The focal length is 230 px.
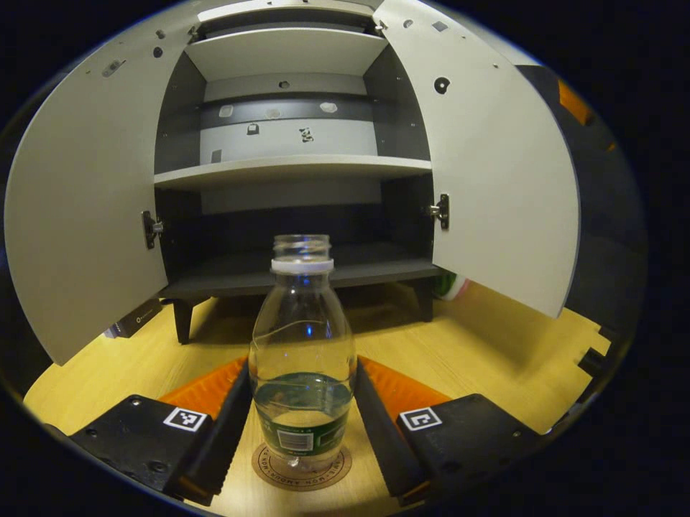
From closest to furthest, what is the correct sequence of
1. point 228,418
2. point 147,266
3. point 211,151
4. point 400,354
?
point 228,418 < point 147,266 < point 400,354 < point 211,151

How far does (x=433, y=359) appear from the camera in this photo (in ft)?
1.019

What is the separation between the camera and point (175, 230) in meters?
0.321

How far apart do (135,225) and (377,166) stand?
14.44 inches

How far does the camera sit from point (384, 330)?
15.67 inches

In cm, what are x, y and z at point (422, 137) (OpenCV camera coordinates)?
(16.2, -26.2, 37.3)

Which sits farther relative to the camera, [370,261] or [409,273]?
[370,261]

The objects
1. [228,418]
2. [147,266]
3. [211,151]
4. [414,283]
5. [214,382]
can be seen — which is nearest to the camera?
[228,418]

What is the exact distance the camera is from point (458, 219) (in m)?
0.317

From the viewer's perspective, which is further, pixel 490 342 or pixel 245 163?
pixel 490 342

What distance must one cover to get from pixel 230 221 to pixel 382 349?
46.1cm

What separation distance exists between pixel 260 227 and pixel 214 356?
35.5 cm

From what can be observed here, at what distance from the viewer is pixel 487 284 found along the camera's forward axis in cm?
26.9

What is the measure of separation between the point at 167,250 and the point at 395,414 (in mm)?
386

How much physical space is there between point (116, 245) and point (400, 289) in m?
0.575

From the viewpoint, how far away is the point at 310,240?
100 mm

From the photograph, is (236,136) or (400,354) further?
(236,136)

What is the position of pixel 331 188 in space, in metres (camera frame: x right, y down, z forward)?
(-0.029, -0.200, 0.554)

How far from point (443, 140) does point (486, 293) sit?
44.9 centimetres

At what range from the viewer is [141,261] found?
0.689 ft

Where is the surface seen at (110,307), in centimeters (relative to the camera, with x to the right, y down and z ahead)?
(-23.7, 5.9, 13.7)

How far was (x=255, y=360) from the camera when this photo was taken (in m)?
0.100

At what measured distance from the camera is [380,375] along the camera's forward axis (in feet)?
0.381
